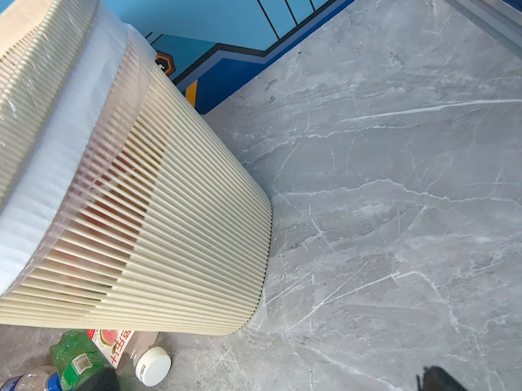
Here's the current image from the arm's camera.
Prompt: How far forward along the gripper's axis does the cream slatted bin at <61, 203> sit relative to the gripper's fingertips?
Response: 0.095 metres

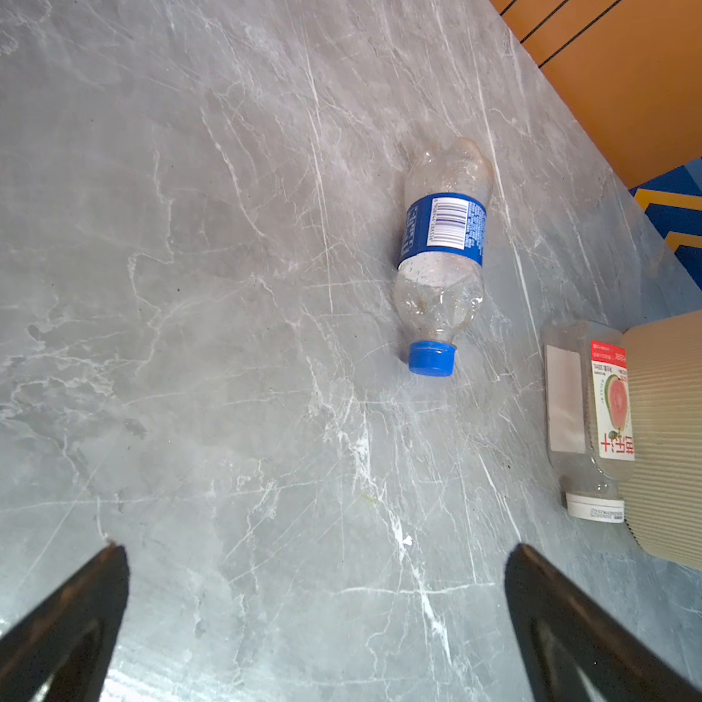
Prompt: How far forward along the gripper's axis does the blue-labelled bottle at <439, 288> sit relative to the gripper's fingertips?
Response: 0.188 metres

